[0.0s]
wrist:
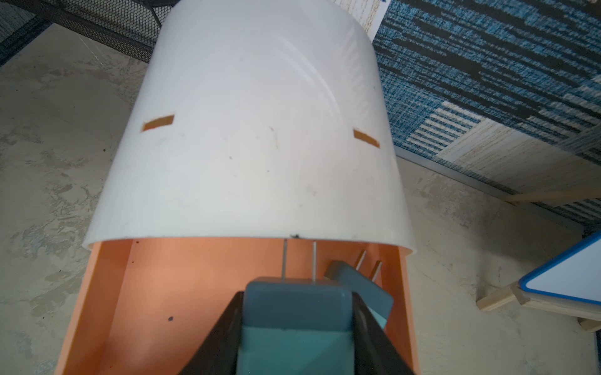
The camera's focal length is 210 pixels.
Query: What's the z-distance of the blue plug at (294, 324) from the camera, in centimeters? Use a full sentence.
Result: Along the camera's viewing axis, the blue plug at (294, 324) is 8.1 cm out.
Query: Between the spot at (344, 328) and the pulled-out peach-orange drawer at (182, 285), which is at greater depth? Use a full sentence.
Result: Between the pulled-out peach-orange drawer at (182, 285) and the spot at (344, 328), the one that lies farther from the camera is the pulled-out peach-orange drawer at (182, 285).
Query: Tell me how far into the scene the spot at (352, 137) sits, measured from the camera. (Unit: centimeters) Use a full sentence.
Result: In camera coordinates, the spot at (352, 137) has a depth of 11.9 cm.
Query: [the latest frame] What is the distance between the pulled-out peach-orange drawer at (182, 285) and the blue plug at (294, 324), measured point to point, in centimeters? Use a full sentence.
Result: Between the pulled-out peach-orange drawer at (182, 285) and the blue plug at (294, 324), the distance is 10.4 cm.
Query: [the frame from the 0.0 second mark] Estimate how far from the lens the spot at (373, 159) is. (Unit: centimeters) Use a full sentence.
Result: From the lens, the spot at (373, 159) is about 12.1 cm away.
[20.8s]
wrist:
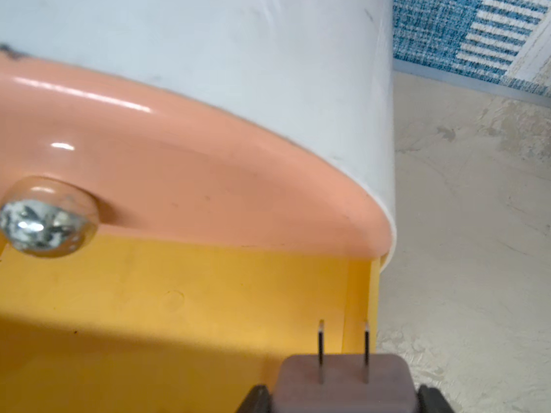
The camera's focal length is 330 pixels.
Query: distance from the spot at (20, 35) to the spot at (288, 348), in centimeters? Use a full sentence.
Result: As the crow flies, the spot at (20, 35) to the spot at (288, 348) is 18.6 cm.
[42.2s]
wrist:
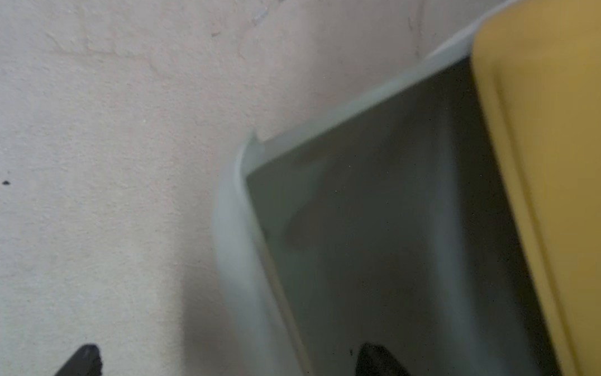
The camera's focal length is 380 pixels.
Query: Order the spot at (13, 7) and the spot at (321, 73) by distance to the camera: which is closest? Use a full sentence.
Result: Looking at the spot at (13, 7) and the spot at (321, 73), the camera sits closer to the spot at (13, 7).
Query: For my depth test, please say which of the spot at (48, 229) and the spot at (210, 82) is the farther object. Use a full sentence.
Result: Out of the spot at (48, 229) and the spot at (210, 82), the one further from the camera is the spot at (210, 82).
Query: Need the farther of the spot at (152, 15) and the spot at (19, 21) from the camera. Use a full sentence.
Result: From the camera's viewpoint, the farther of the spot at (152, 15) and the spot at (19, 21) is the spot at (152, 15).
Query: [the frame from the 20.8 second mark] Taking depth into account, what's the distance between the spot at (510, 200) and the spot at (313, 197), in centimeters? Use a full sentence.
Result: distance from the spot at (510, 200) to the spot at (313, 197) is roughly 32.9 cm
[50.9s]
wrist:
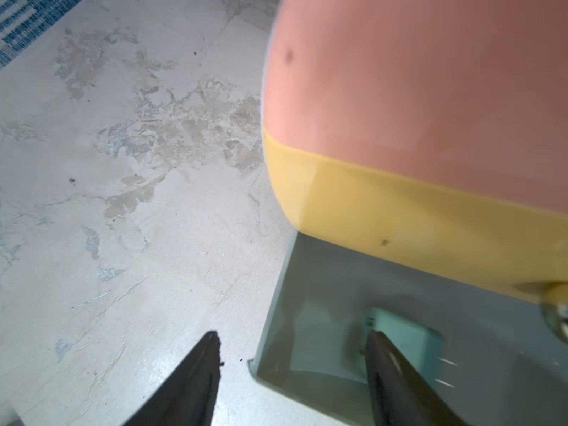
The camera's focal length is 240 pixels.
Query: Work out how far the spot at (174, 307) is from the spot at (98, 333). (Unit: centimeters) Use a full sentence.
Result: The distance of the spot at (174, 307) from the spot at (98, 333) is about 7.7 cm.
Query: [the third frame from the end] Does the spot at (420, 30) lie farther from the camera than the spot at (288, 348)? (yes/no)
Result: yes
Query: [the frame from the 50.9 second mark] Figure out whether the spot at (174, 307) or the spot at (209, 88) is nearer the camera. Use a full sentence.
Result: Comparing how far the spot at (209, 88) and the spot at (174, 307) are from the camera, the nearer is the spot at (174, 307).
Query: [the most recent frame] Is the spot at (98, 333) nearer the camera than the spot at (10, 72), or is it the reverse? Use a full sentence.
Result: Of the spot at (98, 333) and the spot at (10, 72), the one in front from the camera's view is the spot at (98, 333).
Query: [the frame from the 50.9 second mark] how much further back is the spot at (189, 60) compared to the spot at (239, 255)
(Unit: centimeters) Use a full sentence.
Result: Relative to the spot at (239, 255), the spot at (189, 60) is further back by 9.2 cm.
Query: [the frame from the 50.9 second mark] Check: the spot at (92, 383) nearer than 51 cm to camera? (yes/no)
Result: yes
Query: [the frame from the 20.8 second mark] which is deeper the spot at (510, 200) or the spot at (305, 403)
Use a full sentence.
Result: Of the spot at (510, 200) and the spot at (305, 403), the one with the larger depth is the spot at (510, 200).
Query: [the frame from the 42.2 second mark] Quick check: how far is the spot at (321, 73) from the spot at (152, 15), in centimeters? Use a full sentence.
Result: The Euclidean distance from the spot at (321, 73) to the spot at (152, 15) measures 8.2 cm.
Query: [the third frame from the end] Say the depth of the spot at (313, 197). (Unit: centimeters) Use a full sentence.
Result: Seen from the camera, the spot at (313, 197) lies at a depth of 10.2 cm.
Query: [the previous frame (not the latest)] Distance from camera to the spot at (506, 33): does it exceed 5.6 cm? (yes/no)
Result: yes
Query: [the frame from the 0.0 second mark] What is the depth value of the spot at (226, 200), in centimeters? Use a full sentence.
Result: Measured from the camera, the spot at (226, 200) is 9.3 cm away.
